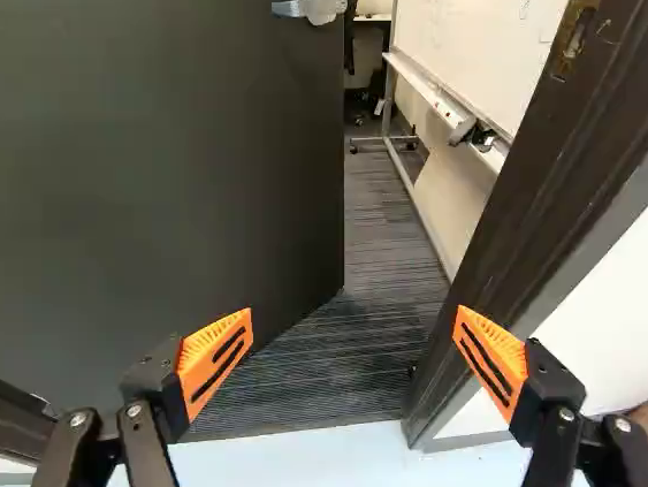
How much distance lies between the surface at (360, 105) and the surface at (172, 195), point to point (metres)? Roughly is fine. Reply in plain English.
Answer:
My estimate is 2.57 meters.
distance camera the surface at (200, 131)
Answer in metres. Roughly is fine. Reply in plain English.
Answer:
About 0.54 meters.
Give me the range from the camera to the surface at (172, 195). Answer in metres. Roughly is fine. Reply in plain English.
Answer:
The surface at (172, 195) sits about 0.57 meters away.
